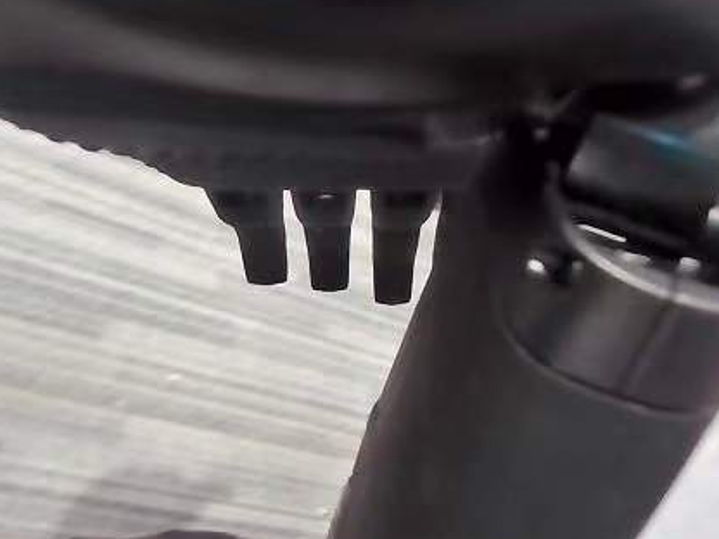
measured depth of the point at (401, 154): 6.0 centimeters
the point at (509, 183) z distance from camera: 6.1 centimeters
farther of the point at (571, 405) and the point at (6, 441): the point at (6, 441)
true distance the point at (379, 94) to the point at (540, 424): 4.3 centimeters
